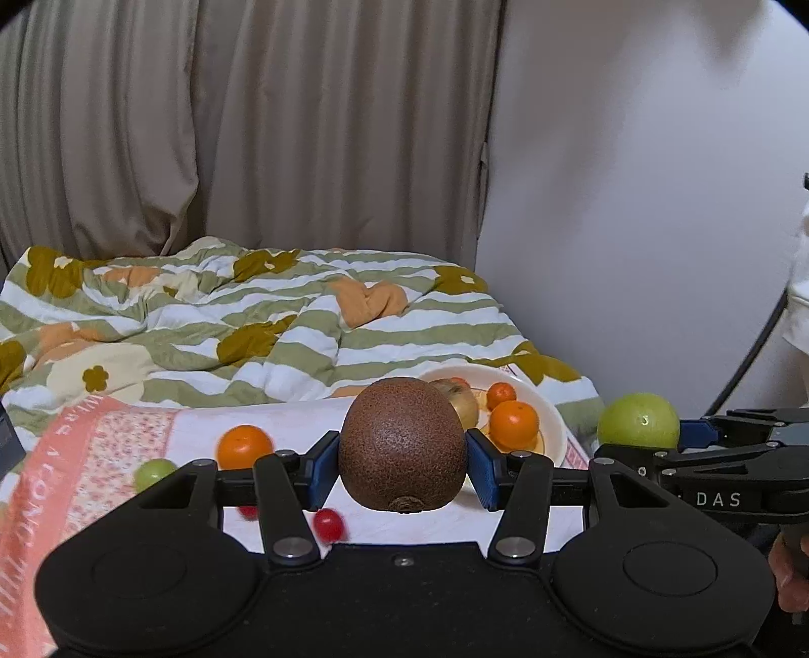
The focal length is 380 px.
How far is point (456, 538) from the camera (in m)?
0.315
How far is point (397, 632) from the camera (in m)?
0.043
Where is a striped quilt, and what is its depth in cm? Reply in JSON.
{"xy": [217, 323], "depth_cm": 85.4}
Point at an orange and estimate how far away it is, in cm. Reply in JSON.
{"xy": [512, 421], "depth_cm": 39.3}
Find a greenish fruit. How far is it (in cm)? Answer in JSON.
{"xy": [638, 419], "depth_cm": 18.3}
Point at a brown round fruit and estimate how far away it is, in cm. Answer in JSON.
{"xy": [403, 444], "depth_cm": 12.7}
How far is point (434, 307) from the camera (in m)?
1.052
